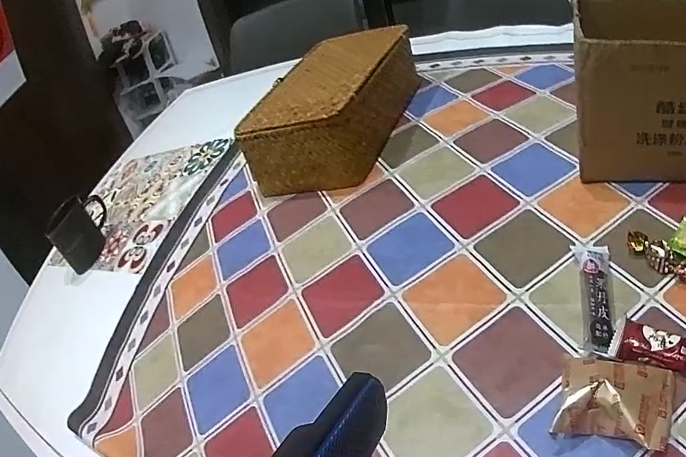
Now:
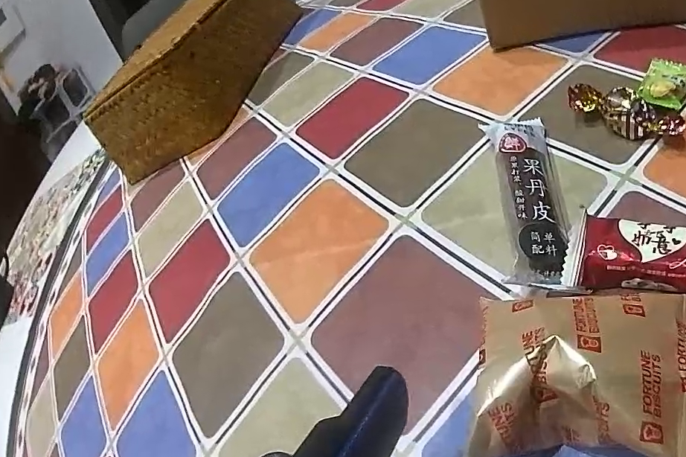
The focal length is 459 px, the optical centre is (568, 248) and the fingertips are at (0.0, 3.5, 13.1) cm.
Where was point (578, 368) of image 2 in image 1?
[612, 395]
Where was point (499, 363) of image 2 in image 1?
[575, 387]
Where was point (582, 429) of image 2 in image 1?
[607, 426]
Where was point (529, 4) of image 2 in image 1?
[611, 157]
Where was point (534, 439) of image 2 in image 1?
[582, 427]
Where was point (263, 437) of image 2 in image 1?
[412, 410]
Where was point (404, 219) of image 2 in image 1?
[517, 296]
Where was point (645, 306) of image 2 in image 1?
[648, 372]
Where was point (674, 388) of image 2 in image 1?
[654, 414]
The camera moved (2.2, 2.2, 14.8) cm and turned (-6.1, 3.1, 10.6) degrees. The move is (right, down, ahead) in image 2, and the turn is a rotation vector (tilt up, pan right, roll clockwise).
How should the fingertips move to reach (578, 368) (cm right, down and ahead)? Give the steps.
Match in image 1: (612, 395)
Lens distortion: too large to triangulate
Estimated depth: about 11.9 cm
Right of the camera = (x - centre x) * depth / focal length = (578 - 568) * 11.9 / 459 = 0.3 cm
Down from the camera = (y - centre y) * depth / focal length = (368 - 248) * 11.9 / 459 = 3.1 cm
Offset = (right, down, depth) - fingertips = (0.3, 3.1, 11.9) - (0.0, 3.5, 13.1) = (0.3, -0.4, -1.2) cm
Between the fingers? yes
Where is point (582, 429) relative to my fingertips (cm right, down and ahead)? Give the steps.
Match in image 1: (607, 426)
Lens distortion: too large to triangulate
Estimated depth: about 12.8 cm
Right of the camera: about 0.4 cm
Down from the camera: about 5.3 cm
Offset = (right, down, depth) - fingertips = (0.4, 5.3, 12.8) - (0.0, 3.5, 13.1) = (0.4, 1.8, -0.3) cm
Between the fingers? maybe
